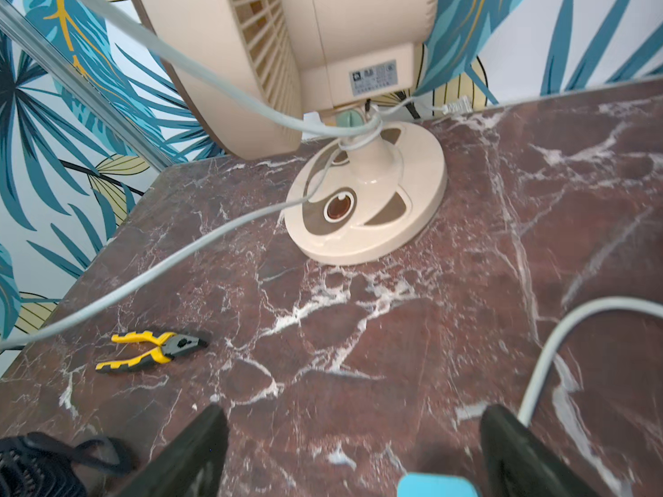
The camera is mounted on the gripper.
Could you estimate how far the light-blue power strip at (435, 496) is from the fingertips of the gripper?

133mm.

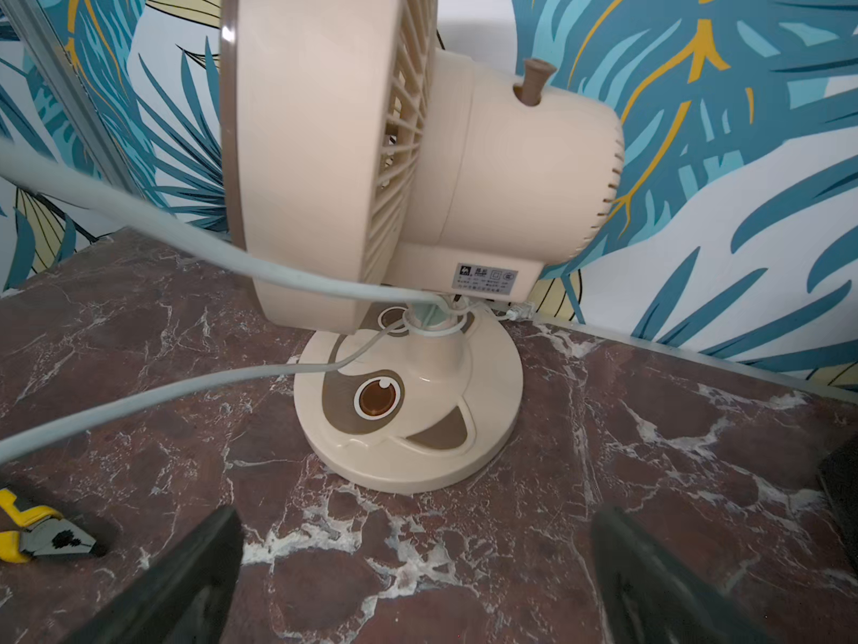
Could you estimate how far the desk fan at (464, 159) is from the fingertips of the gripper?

153mm.

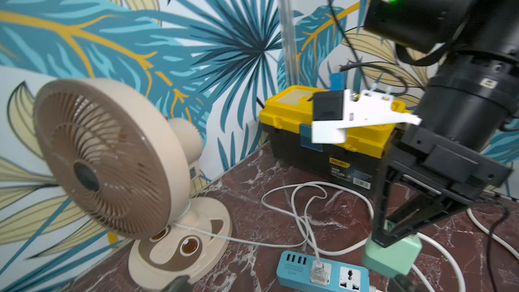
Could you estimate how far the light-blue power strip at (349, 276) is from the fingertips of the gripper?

306mm.

